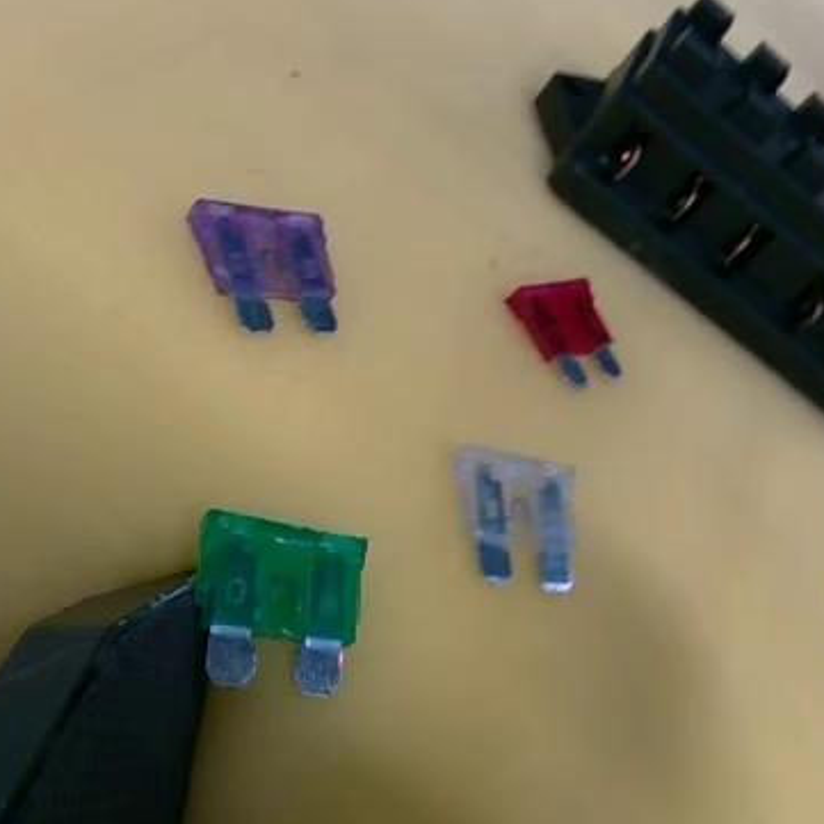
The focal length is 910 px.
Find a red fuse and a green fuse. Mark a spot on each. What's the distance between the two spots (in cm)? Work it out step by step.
Red fuse: pixel (555, 311), depth ≈ 15.2 cm
Green fuse: pixel (277, 580), depth ≈ 9.8 cm
Gap across the image ≈ 5.6 cm
Depth gap = 15.2 − 9.8 = 5.4 cm
Total distance = √(gap across the image² + depth gap²) = √(5.6² + 5.4²) = 7.8 cm
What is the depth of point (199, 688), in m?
0.091
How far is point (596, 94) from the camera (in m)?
0.188
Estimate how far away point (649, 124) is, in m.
0.171
